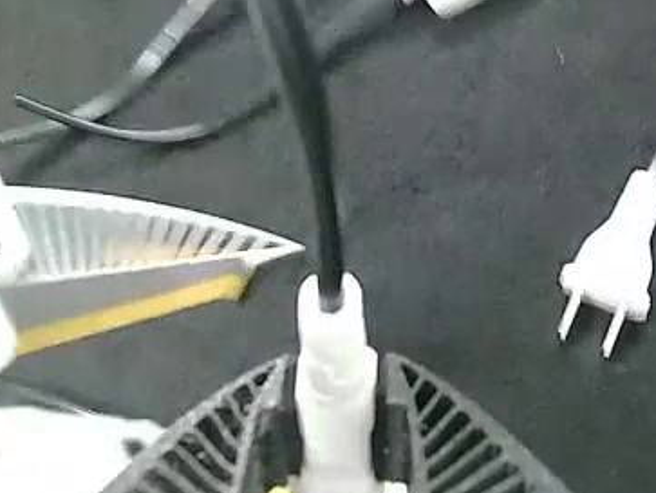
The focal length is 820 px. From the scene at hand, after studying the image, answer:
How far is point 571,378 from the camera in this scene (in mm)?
223

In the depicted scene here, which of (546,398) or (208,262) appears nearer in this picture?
(208,262)

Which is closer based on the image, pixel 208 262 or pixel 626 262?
pixel 208 262

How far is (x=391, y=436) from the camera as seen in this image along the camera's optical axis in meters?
0.120

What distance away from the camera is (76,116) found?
280mm

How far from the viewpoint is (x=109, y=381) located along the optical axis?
253 millimetres

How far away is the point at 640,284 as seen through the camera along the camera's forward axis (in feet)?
0.711

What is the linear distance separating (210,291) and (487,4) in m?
0.143

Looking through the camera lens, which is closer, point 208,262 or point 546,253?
point 208,262

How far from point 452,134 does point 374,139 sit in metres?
0.024

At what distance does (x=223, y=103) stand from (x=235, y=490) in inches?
7.36

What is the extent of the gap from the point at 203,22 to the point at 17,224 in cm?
15.1

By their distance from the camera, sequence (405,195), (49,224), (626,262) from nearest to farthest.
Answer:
(49,224) < (626,262) < (405,195)

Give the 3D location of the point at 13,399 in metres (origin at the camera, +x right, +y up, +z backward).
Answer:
(-0.095, -0.047, -0.256)

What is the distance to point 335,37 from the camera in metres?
0.268

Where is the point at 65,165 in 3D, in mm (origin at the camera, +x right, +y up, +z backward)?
(-85, 26, -277)

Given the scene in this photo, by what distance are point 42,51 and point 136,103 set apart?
1.64 inches

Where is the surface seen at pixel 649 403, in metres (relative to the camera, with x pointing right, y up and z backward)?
(0.087, -0.043, -0.217)

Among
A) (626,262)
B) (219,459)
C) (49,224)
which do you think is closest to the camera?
(219,459)

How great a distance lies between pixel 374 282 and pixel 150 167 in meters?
0.084

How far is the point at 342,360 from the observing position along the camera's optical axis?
119mm

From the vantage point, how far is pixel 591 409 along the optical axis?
0.721 feet

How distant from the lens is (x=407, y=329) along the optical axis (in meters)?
0.237
